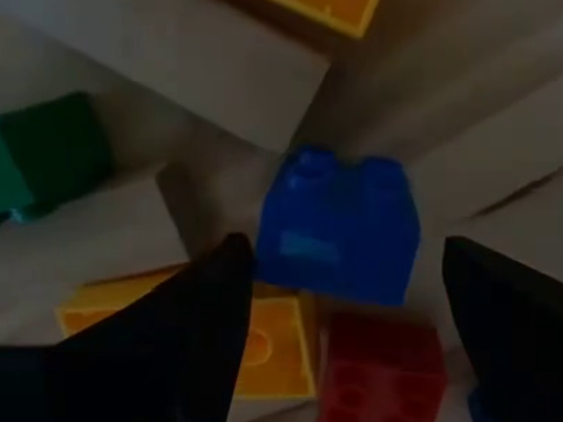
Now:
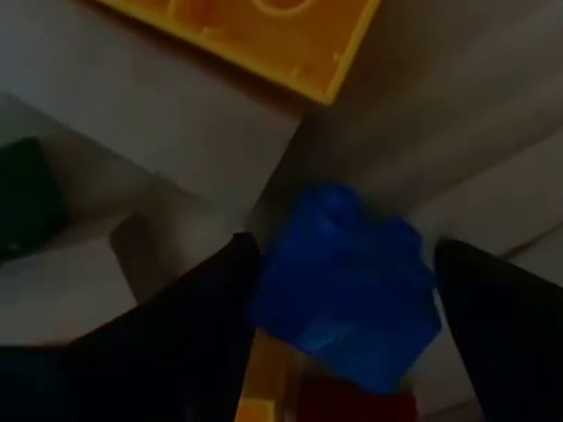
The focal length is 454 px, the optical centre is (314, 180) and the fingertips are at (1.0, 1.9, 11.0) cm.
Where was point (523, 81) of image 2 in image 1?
[535, 22]
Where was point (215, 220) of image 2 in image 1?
[250, 163]
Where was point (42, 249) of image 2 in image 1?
[93, 191]
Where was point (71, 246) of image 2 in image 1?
[120, 188]
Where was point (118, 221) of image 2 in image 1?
[160, 167]
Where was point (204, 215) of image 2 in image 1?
[238, 161]
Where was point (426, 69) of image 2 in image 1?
[446, 13]
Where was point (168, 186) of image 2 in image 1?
[205, 134]
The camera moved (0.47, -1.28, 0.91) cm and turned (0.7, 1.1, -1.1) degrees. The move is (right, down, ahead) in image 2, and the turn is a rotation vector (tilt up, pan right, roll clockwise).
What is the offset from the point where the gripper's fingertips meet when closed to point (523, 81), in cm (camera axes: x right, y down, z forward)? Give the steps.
Match in image 1: (535, 22)
Lens distortion: small
Without the rotation = (535, 22) rotated by (-0.7, -1.1, 1.1) degrees = (526, 34)
Shift in y = 34 - 81 = -47 px
Pixels from centre = 34 - 180 = -146 px
Depth = (focal length · move down - pixels from centre · move ahead) / shift = (454 · (-1.28) - (-146) · 0.91) / (-47) = (-581.12 - (-132.86)) / (-47) = -448.26 / (-47) = 9.5 cm
Right of the camera = (x - centre x) · depth / focal length = (523 - 314) · 9.5 / 454 = 4.4 cm
Down from the camera = (y - centre y) · depth / focal length = (81 - 180) · 9.5 / 454 = -2.1 cm
Offset = (right, down, depth) - fingertips = (4.4, -2.1, 9.5) - (1.0, 1.9, 11.0) = (3.4, -4.0, -1.5) cm
Between the fingers? no
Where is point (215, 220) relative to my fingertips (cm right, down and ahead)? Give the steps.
Match in image 1: (250, 163)
Lens distortion: small
Without the rotation = (250, 163) rotated by (-0.7, -1.1, 1.1) degrees = (241, 167)
Shift in y = 167 - 220 = -53 px
Pixels from centre = 167 - 180 = -13 px
Depth = (focal length · move down - pixels from centre · move ahead) / shift = (454 · (-1.28) - (-13) · 0.91) / (-53) = (-581.12 - (-11.83)) / (-53) = -569.29 / (-53) = 10.7 cm
Right of the camera = (x - centre x) · depth / focal length = (215 - 314) · 10.7 / 454 = -2.3 cm
Down from the camera = (y - centre y) · depth / focal length = (220 - 180) · 10.7 / 454 = 0.9 cm
Offset = (right, down, depth) - fingertips = (-2.3, 0.9, 10.7) - (1.0, 1.9, 11.0) = (-3.3, -1.0, -0.3) cm
Between the fingers? maybe
